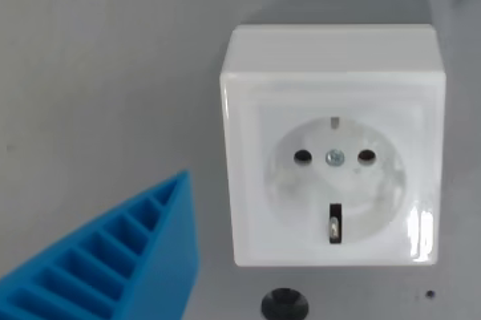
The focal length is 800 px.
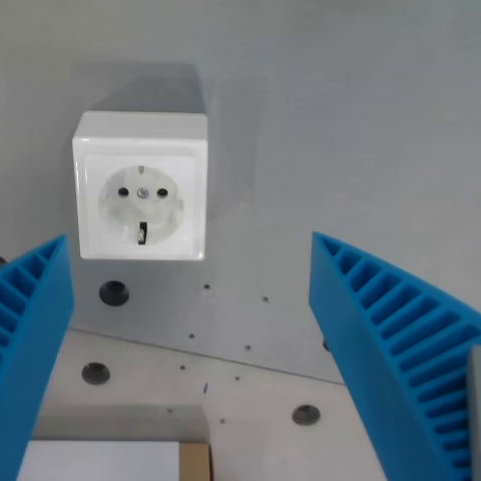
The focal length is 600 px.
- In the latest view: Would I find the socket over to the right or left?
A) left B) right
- A
